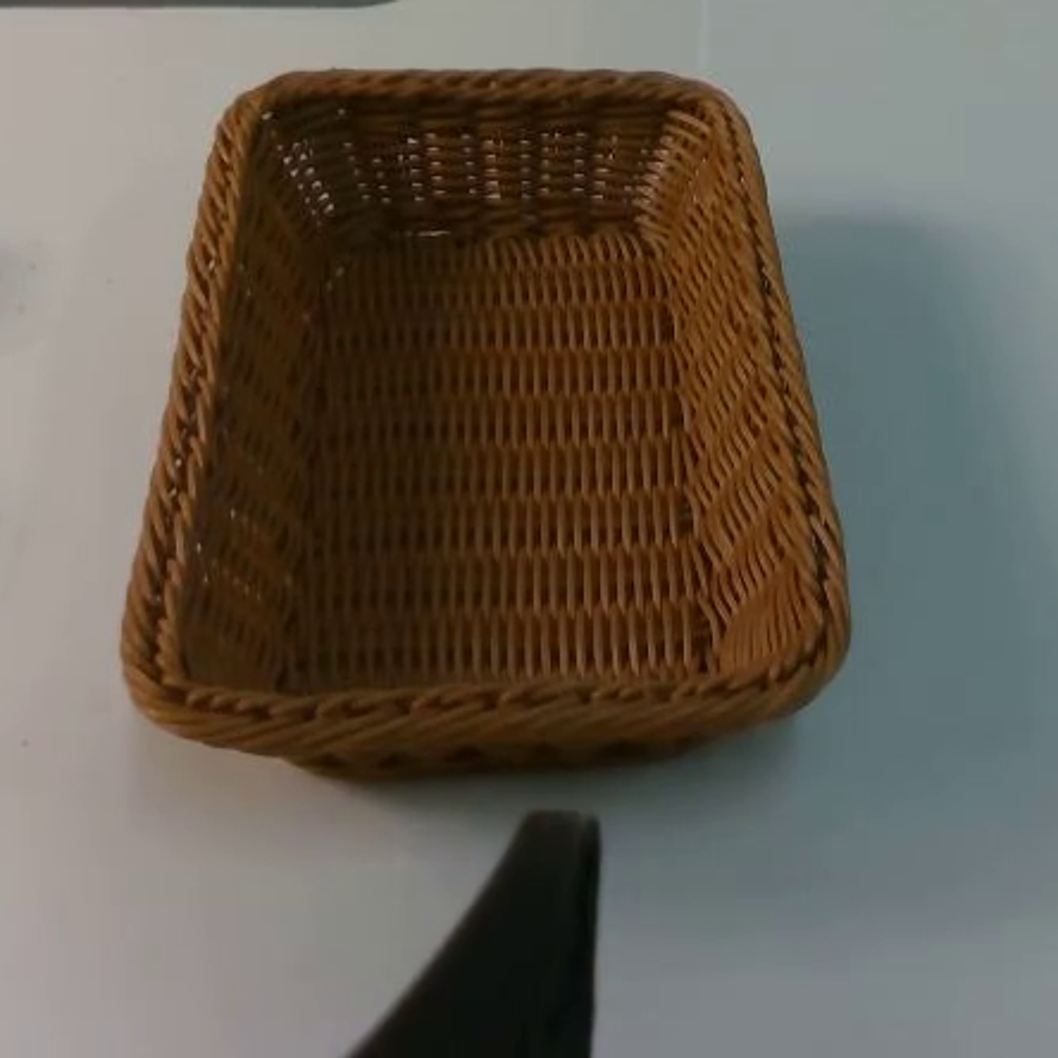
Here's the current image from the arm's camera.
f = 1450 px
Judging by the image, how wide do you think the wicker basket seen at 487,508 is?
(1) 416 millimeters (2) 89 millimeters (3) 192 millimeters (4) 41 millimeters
3
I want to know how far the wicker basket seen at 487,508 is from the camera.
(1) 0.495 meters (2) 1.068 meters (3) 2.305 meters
1
